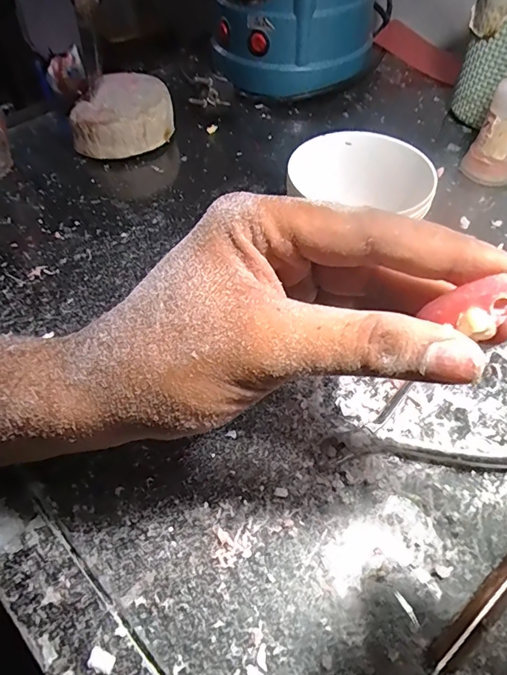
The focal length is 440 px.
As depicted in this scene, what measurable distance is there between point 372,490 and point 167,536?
10.1 centimetres

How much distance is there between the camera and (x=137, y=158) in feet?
1.279

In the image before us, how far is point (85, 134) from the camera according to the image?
36.6 cm

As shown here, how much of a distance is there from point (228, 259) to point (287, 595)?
148 millimetres

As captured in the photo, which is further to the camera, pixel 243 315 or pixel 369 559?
pixel 369 559

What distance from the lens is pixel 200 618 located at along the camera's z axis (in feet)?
0.608

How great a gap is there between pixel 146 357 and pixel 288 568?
125 mm

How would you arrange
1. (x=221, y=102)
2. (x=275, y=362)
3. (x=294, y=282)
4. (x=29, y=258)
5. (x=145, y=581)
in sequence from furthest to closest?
(x=221, y=102) > (x=29, y=258) > (x=145, y=581) > (x=294, y=282) > (x=275, y=362)

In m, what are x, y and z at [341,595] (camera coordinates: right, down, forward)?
(0.038, 0.111, 0.190)

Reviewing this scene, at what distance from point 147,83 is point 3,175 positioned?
0.149 m

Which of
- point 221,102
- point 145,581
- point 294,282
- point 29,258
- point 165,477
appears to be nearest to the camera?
point 294,282

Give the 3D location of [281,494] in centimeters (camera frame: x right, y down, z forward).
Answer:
(1.4, 7.7, 21.5)

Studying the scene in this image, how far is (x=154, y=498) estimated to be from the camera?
0.214 m

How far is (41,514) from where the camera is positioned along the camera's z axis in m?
0.214

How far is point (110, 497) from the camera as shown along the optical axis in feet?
0.710

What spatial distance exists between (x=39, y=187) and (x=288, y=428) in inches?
11.29

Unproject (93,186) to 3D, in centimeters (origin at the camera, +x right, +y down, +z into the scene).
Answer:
(-13.5, -12.7, 37.0)

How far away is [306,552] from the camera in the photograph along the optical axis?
0.656 ft

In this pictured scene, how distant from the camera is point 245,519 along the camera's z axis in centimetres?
20.8

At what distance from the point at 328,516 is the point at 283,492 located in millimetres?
24

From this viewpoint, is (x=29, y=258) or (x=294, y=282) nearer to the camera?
(x=294, y=282)

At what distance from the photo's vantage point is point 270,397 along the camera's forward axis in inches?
9.67

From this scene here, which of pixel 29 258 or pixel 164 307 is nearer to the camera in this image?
pixel 164 307
